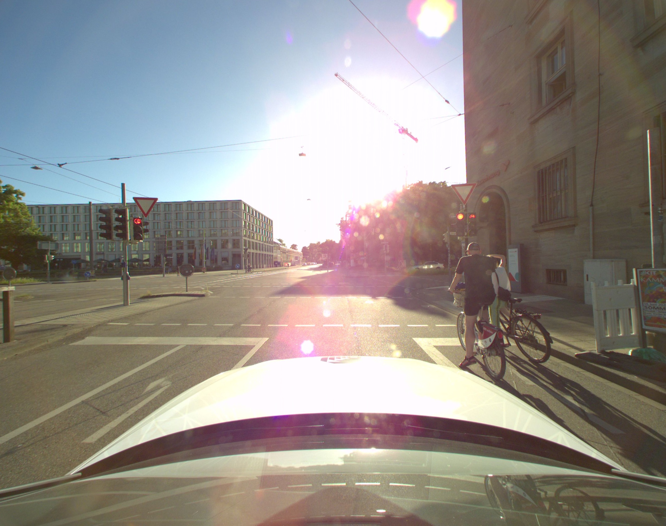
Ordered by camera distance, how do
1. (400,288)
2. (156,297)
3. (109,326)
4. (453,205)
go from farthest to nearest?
(453,205)
(400,288)
(156,297)
(109,326)

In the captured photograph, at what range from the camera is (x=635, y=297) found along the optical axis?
367 centimetres

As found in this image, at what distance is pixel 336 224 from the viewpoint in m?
52.5

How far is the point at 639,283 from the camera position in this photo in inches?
143

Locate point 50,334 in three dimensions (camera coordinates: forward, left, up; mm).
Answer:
(5320, 6138, -1537)

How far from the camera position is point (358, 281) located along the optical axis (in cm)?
2027

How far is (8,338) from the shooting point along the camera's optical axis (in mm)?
5154

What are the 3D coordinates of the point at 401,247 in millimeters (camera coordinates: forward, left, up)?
(46499, -11888, 2551)

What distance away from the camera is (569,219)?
795 centimetres

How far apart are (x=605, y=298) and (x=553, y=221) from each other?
6.18 metres

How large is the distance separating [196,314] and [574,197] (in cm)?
1235

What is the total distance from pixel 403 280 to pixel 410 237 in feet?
79.4

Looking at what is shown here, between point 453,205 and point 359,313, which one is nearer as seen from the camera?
point 359,313

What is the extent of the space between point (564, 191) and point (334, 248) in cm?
6783

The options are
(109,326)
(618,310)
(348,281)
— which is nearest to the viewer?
(618,310)

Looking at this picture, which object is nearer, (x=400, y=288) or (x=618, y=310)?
(x=618, y=310)

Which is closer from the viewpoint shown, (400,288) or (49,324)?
(49,324)

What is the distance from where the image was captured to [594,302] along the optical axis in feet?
12.0

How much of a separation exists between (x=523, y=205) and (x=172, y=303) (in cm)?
1440

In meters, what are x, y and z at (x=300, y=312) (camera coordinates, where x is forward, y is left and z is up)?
(8.00, 1.20, -1.62)

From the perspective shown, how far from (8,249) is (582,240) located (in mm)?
63078

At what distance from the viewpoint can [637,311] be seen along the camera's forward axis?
3589mm

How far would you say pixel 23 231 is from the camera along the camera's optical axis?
1433 inches
